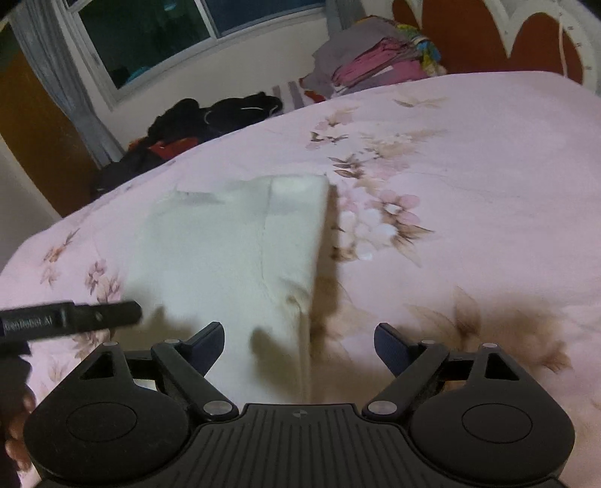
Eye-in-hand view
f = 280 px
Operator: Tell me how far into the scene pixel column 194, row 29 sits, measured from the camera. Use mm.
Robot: about 1257 millimetres
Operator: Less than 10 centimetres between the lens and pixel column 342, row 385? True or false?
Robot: false
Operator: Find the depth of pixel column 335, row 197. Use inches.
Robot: about 11.0 inches
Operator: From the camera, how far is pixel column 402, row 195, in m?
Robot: about 0.252 metres
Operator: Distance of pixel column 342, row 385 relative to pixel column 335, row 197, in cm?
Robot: about 18.3 centimetres
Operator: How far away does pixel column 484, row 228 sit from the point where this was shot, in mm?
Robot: about 200 millimetres
